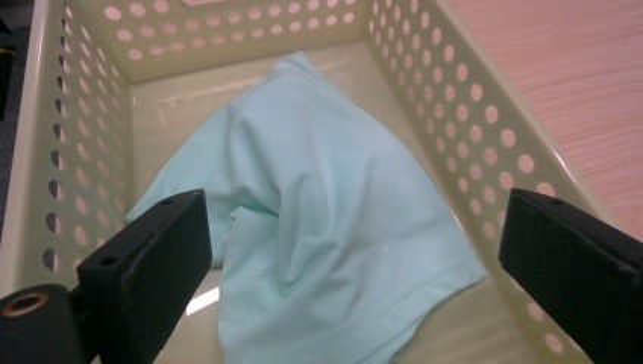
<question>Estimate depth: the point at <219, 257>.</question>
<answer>0.18 m, roughly.</answer>
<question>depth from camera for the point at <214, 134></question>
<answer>About 0.21 m from the camera.</answer>
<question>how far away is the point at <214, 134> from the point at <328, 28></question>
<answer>roughly 0.13 m</answer>
